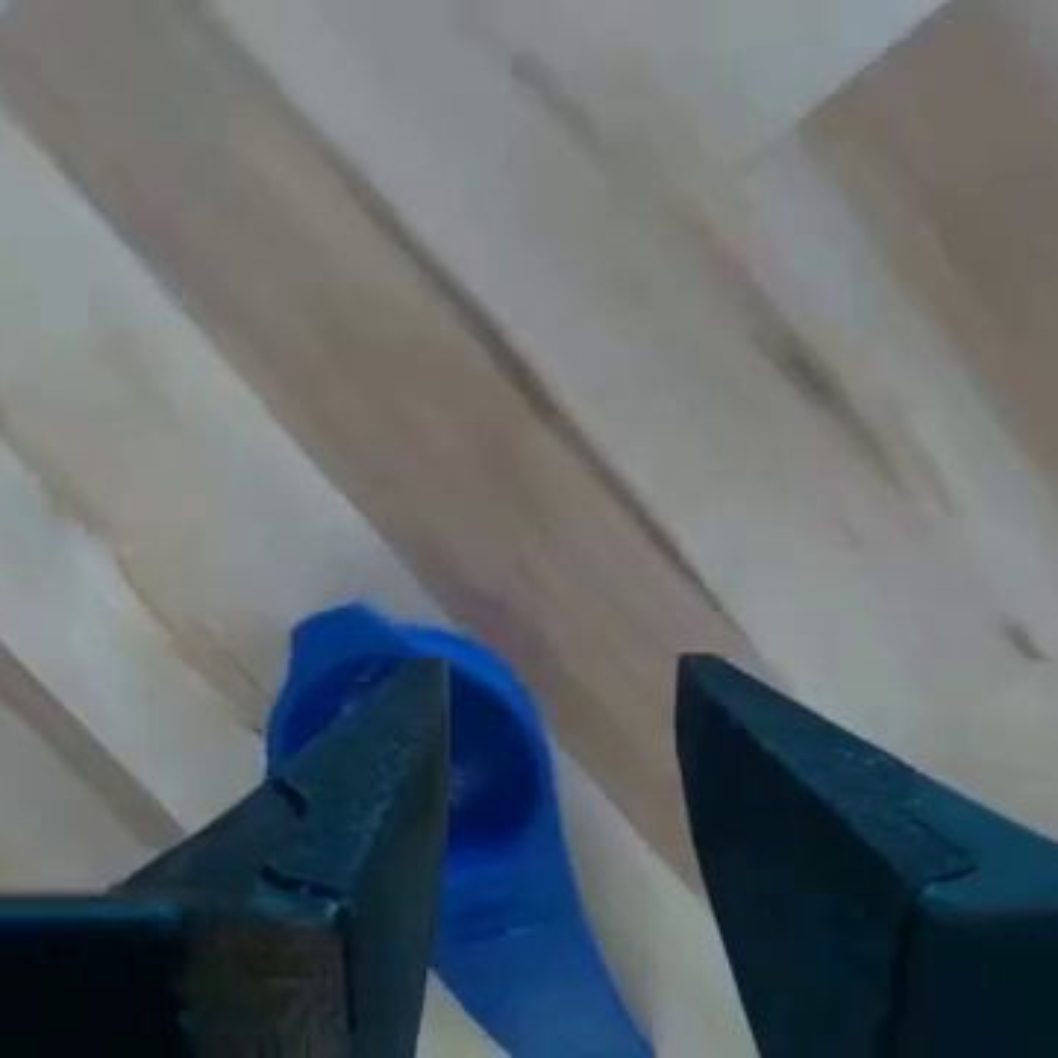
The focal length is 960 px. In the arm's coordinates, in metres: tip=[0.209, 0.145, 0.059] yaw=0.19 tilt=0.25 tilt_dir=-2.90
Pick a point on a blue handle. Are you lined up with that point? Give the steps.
Blue handle: at (518, 956)
Spot straight below the gripper: (637, 497)
Gap right in the image ≈ -0.017 m
Gap up in the image ≈ -0.097 m
Image right, in the arm's axes = (cos(yaw), sin(yaw)) = (cos(0.19), sin(0.19)) = (0.982, 0.189)
Image up, in the arm's axes = (-sin(yaw), cos(yaw)) = (-0.189, 0.982)
Move = gap right * image right + gap up * image up = -0.017 * (0.982, 0.189) + (-0.097) * (-0.189, 0.982) = (0.002, -0.098) m
Goal = tip + move = (0.209, 0.145) + (0.002, -0.098) = (0.211, 0.047) m
Length of the move = sqrt(0.002^2 + (-0.098)^2) = 0.098 m
Lined up (within 0.02 m)? 0.098 >= 0.02, so no
